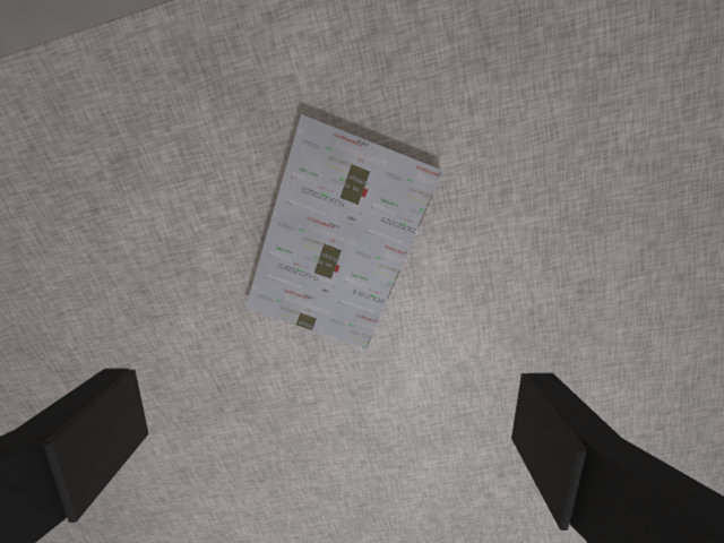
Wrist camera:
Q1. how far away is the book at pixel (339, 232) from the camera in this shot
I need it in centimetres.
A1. approximately 29.5cm

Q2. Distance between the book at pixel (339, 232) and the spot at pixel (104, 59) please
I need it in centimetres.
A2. approximately 22.6cm

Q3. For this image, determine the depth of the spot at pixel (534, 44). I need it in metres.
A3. approximately 0.260m

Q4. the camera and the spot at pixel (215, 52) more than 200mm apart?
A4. yes

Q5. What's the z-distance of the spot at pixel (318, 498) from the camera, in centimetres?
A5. approximately 41.2cm

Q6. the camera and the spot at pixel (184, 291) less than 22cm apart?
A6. no

